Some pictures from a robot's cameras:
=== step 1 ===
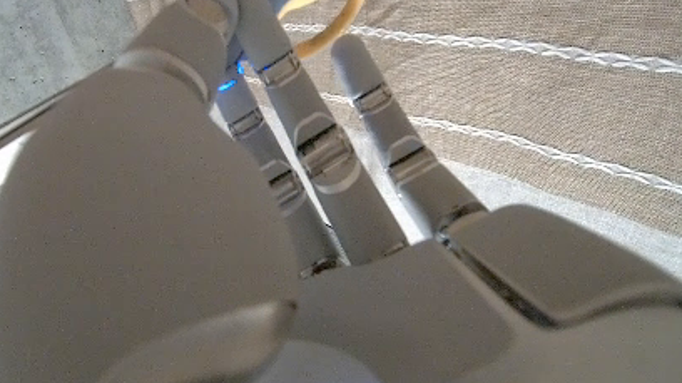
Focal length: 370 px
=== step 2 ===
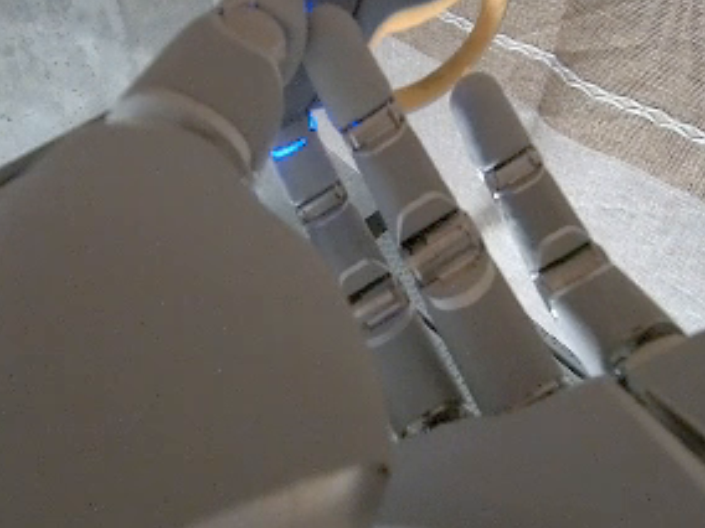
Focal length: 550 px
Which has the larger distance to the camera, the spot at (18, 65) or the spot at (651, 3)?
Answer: The spot at (18, 65).
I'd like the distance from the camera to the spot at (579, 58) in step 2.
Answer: 51.7 cm.
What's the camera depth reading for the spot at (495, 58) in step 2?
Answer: 60.6 cm.
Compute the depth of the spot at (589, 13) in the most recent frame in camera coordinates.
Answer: 49.4 cm.
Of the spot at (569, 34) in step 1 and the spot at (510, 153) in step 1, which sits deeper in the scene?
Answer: The spot at (510, 153) in step 1.
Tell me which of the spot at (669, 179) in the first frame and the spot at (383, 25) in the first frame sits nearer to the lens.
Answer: The spot at (669, 179) in the first frame.
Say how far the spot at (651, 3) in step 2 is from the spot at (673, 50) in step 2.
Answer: 4.0 cm.
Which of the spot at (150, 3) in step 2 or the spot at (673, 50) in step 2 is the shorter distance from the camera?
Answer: The spot at (673, 50) in step 2.
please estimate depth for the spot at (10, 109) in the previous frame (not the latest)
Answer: 69.5 cm.
